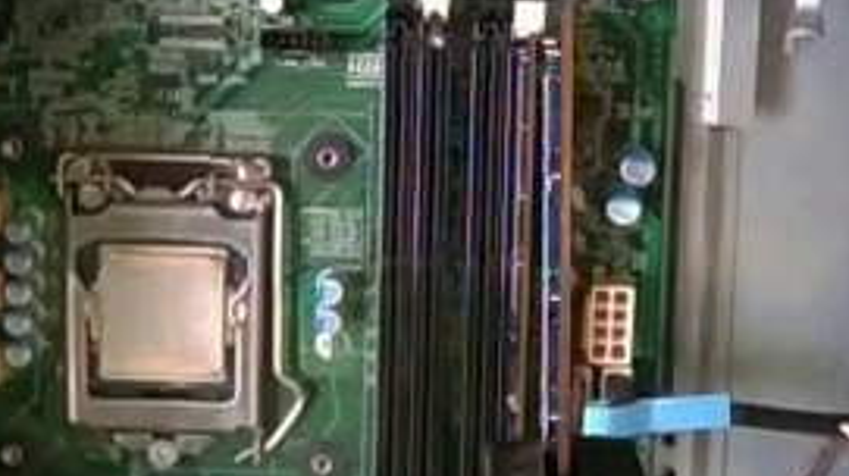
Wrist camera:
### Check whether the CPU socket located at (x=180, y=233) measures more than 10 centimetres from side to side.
no

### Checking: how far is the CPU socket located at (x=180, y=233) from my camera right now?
~29.1 centimetres

